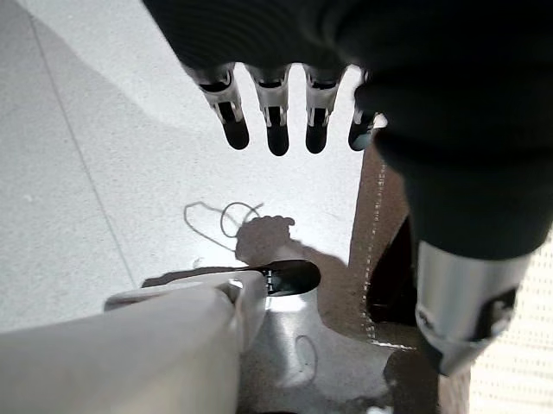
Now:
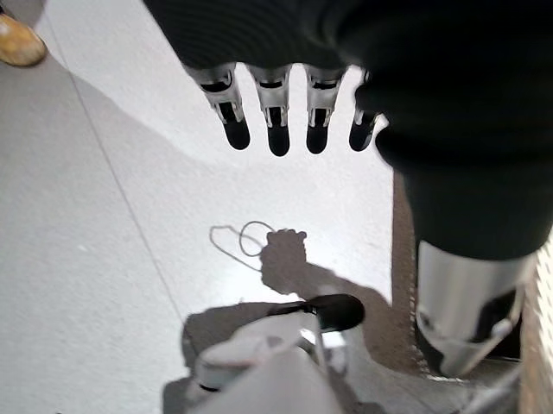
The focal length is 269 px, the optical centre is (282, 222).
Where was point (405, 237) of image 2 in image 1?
[368, 211]
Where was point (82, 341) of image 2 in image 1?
[23, 293]
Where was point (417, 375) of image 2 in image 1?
[364, 340]
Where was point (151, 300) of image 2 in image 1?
[101, 256]
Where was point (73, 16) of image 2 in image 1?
out of view
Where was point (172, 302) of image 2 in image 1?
[123, 259]
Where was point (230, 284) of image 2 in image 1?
[186, 244]
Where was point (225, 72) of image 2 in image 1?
on the gripper
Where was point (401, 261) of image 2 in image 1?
[360, 234]
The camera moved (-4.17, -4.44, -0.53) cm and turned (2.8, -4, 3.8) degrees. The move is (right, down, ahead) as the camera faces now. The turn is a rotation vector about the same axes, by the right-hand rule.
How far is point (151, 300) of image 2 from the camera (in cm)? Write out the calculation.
In image 1: (101, 256)
Lens distortion: small
Corrected for the turn = (101, 256) rotated by (-2.8, 4, -3.8) degrees = (129, 279)
Shift in x = 129 − 151 = -22 px
Pixels from centre = 129 − 282 = -153 px
Depth = (focal length × move right − pixels from centre × move ahead) ÷ shift = (269 × (-4.17) − (-153) × (-0.53)) ÷ (-22) = (-1121.73 − 81.09) ÷ (-22) = -1202.82 ÷ (-22) = 54.7 cm
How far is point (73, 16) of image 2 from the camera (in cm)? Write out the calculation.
In image 1: out of view, so can't triangulate
Depth by eye ≈ 67.5 cm
